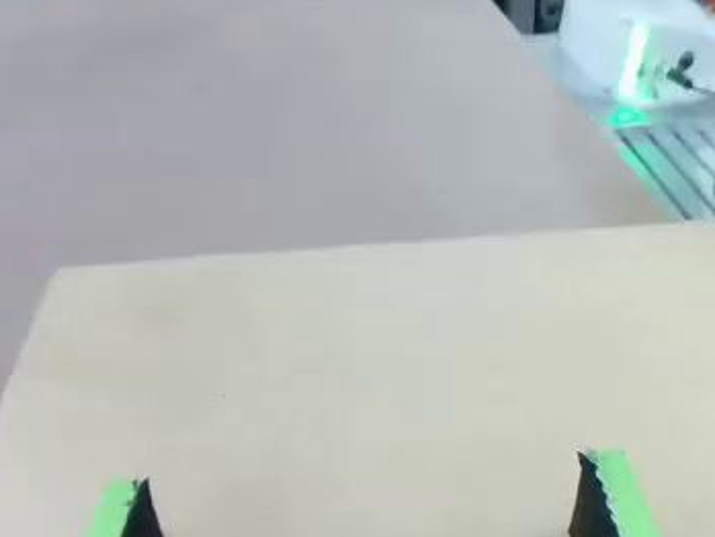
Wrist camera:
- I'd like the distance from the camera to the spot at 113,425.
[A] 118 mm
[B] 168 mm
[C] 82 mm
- B
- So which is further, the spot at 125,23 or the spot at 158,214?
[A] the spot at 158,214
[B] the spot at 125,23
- B
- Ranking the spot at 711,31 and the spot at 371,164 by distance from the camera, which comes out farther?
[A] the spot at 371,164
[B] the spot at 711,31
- B
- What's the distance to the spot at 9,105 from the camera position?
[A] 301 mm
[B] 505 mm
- B
